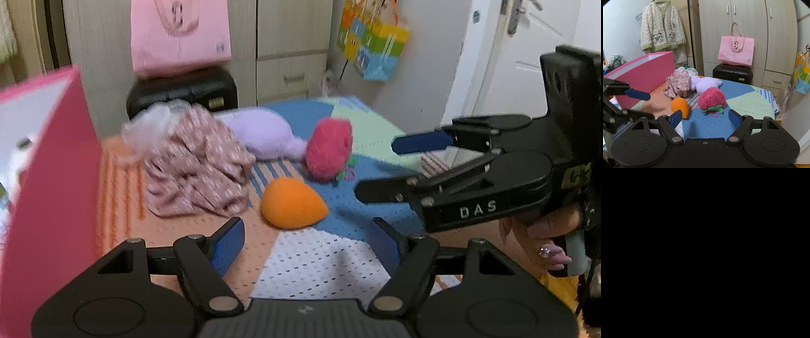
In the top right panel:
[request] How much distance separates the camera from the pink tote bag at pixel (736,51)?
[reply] Maybe 30 in.
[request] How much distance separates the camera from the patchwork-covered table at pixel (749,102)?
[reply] Maybe 9 in.
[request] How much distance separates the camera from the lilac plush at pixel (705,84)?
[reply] Maybe 11 in.
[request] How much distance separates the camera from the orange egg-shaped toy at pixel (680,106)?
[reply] Maybe 8 in.
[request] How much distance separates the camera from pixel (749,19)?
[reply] Maybe 26 in.
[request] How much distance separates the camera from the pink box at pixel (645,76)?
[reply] Maybe 11 in.
